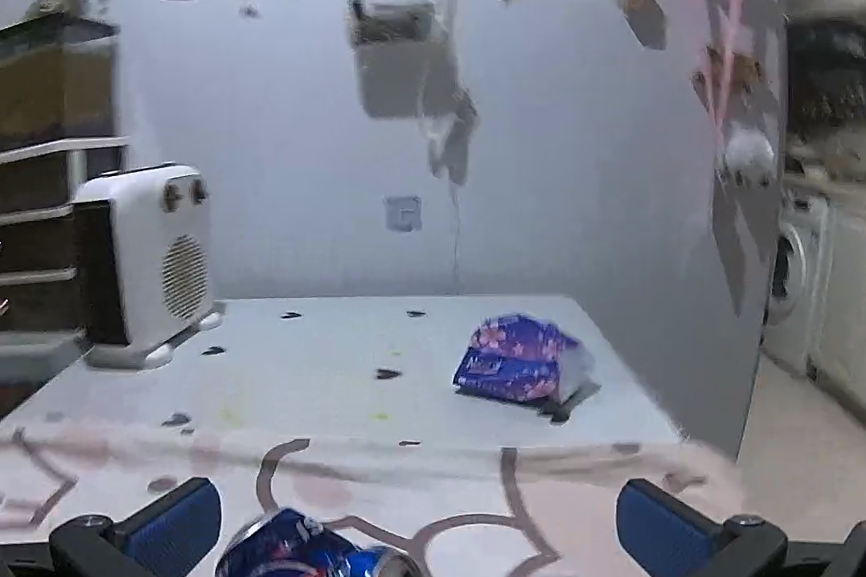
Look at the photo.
### If the purple-blue snack wrapper tows the white fan heater behind it, which way is the pair heading in the image, left or right?
right

### If the picture loses rows of pixels from its top, does the purple-blue snack wrapper outlast the white fan heater?
yes

### If the wrist rolled 180 degrees so the camera is upside down, would the purple-blue snack wrapper show up to the right or left of the white fan heater?
left

